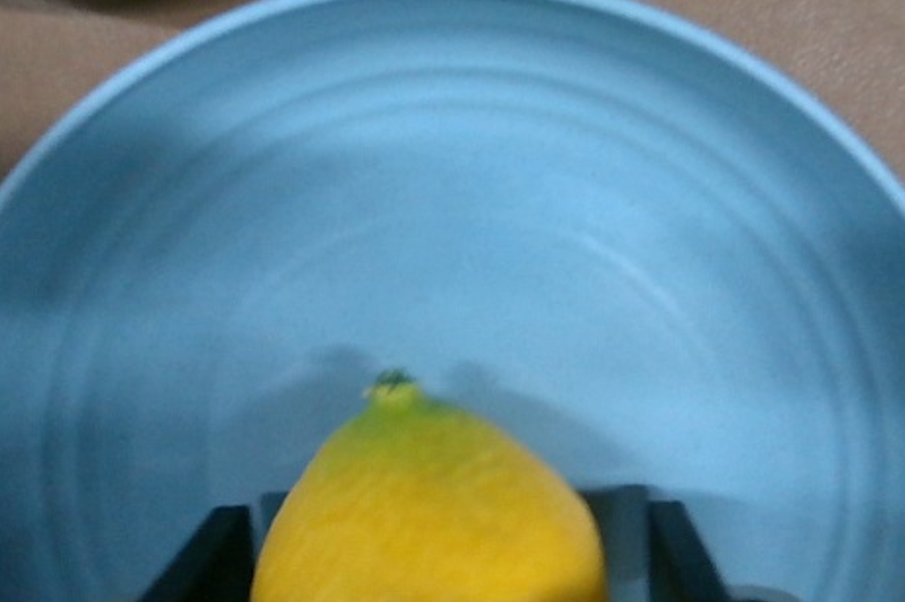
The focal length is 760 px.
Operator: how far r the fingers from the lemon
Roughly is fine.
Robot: My estimate: 2 inches.
